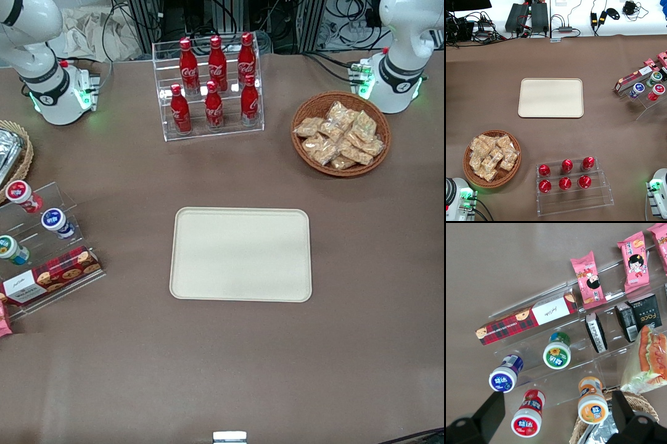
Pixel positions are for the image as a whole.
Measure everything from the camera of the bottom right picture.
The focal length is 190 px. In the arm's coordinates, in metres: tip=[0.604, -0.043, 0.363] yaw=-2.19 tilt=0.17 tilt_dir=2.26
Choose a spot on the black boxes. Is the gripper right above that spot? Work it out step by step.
Black boxes: pixel (646, 310)
Where the gripper would land: (574, 309)
Offset right in the image ≈ 0.153 m
Offset up in the image ≈ 0.018 m
Image right, in the arm's axes = (cos(yaw), sin(yaw)) = (cos(-2.19), sin(-2.19)) = (-0.580, -0.814)
Image up, in the arm's axes = (-sin(yaw), cos(yaw)) = (0.814, -0.580)
Move = offset right × image right + offset up × image up = 0.153 × (-0.580, -0.814) + 0.018 × (0.814, -0.580) = (-0.074, -0.135) m
Target = tip + move = (0.604, -0.043) + (-0.074, -0.135) = (0.530, -0.178) m
Length of the move = √((-0.074)² + (-0.135)²) = 0.154 m
Lined up (within 0.02 m)? 0.154 ≥ 0.02, so no
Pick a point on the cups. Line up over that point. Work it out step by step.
Cups: pixel (557, 353)
Where the gripper would land: (574, 309)
Offset right in the image ≈ -0.027 m
Offset up in the image ≈ -0.055 m
Image right, in the arm's axes = (cos(yaw), sin(yaw)) = (cos(-2.19), sin(-2.19)) = (-0.580, -0.814)
Image up, in the arm's axes = (-sin(yaw), cos(yaw)) = (0.814, -0.580)
Move = offset right × image right + offset up × image up = -0.027 × (-0.580, -0.814) + (-0.055) × (0.814, -0.580) = (-0.029, 0.054) m
Target = tip + move = (0.604, -0.043) + (-0.029, 0.054) = (0.575, 0.011) m
Length of the move = √((-0.029)² + 0.054²) = 0.061 m
Lined up before moving (within 0.02 m)? 0.061 ≥ 0.02, so no
